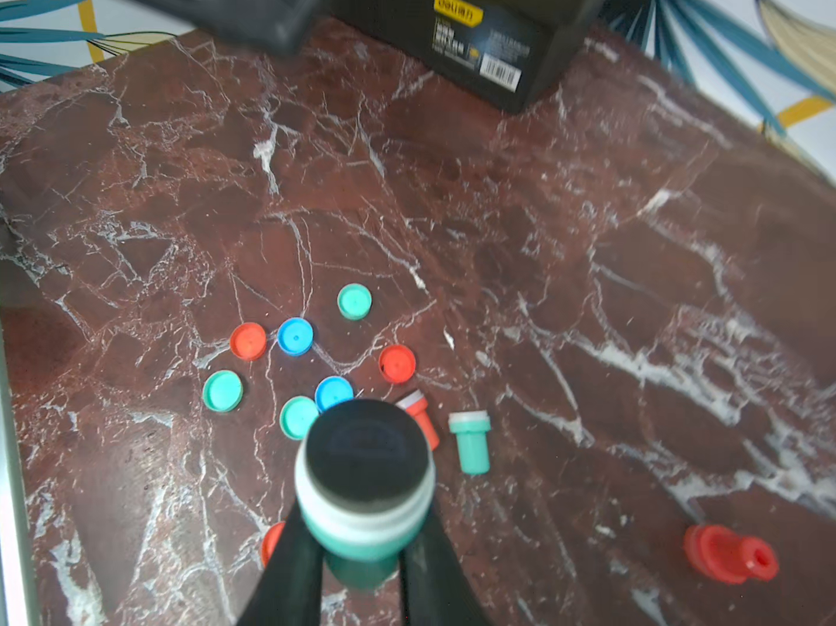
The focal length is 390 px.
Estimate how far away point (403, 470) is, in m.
0.070
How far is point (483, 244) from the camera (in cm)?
34.5
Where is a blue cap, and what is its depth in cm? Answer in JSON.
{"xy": [339, 388], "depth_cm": 28.4}
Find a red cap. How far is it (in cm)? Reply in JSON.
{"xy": [728, 556], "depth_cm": 21.8}
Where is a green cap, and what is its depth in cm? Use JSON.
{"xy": [354, 298], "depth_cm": 31.6}
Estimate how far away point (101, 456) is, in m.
0.265
